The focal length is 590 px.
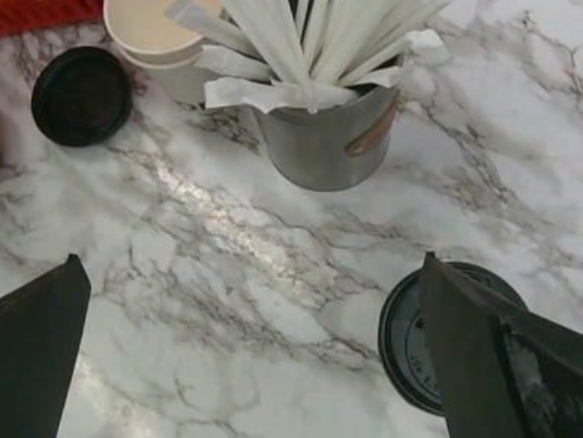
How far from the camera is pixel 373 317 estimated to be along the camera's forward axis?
461mm

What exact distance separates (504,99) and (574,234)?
124 mm

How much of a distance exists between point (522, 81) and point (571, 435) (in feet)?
1.548

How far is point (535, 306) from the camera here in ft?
1.479

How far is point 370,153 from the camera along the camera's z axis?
437mm

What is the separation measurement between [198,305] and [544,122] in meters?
0.321

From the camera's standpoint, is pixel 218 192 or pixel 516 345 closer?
pixel 516 345

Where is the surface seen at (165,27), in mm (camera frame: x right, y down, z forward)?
(-88, -133, 403)

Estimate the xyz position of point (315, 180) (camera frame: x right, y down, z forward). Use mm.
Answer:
(19, -30, 467)

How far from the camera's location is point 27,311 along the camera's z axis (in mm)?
114

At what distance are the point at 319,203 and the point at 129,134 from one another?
0.183 m

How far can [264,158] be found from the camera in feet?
1.651

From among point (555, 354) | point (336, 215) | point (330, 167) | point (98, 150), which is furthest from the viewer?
point (98, 150)

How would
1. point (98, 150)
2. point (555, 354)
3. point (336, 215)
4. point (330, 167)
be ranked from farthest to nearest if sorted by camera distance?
point (98, 150)
point (336, 215)
point (330, 167)
point (555, 354)

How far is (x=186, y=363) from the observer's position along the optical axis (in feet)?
1.530

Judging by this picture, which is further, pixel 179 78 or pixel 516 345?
pixel 179 78

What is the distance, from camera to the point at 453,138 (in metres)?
0.490

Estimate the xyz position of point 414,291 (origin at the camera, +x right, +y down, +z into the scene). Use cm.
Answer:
(7.1, 4.2, 34.6)

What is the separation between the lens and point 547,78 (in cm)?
49.5

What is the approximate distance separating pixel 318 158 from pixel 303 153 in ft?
0.036

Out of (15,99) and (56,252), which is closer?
(56,252)

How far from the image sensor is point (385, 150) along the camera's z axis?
1.580 ft

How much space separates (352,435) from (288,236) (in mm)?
160
